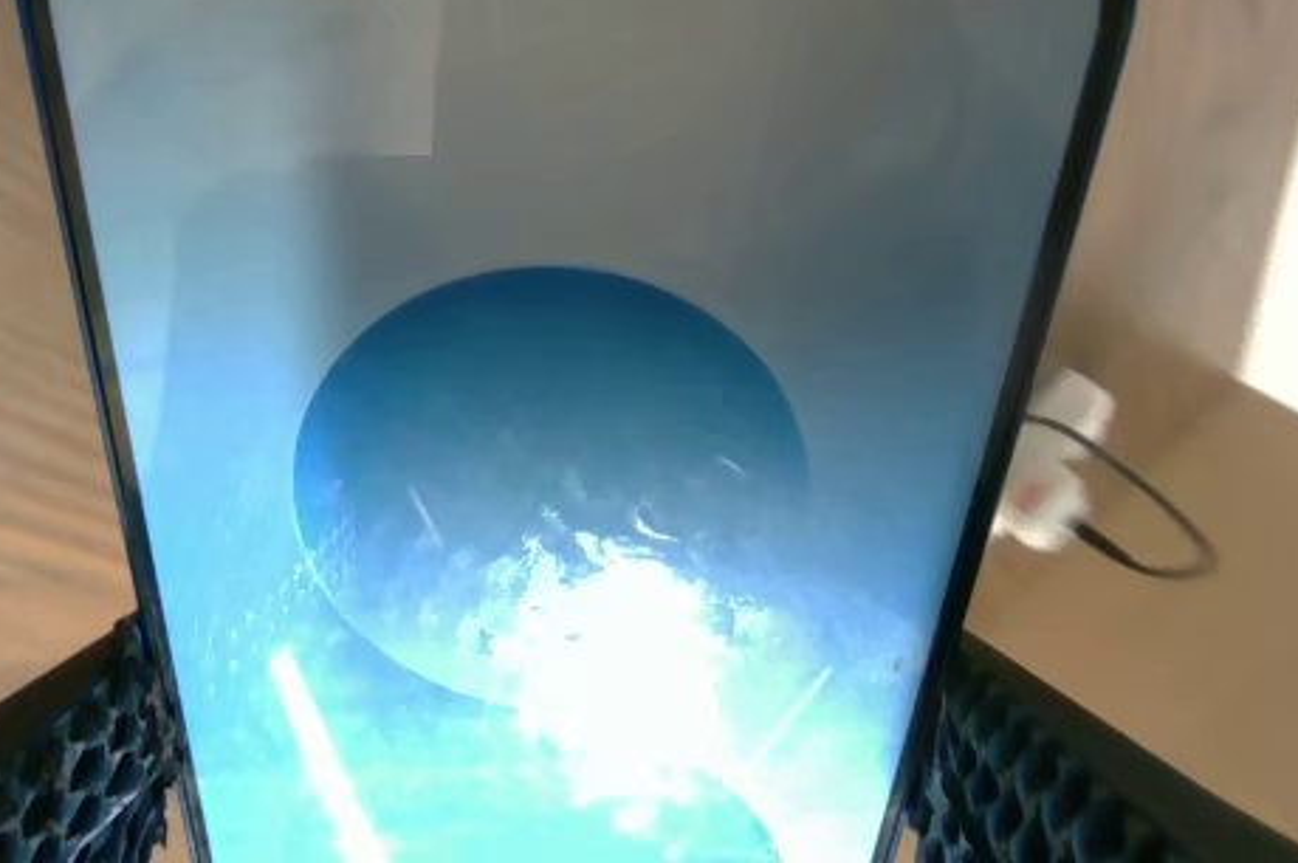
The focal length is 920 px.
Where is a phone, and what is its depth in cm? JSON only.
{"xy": [571, 148], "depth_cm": 6.7}
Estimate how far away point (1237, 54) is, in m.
0.460
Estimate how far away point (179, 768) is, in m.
0.095
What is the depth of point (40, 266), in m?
0.182
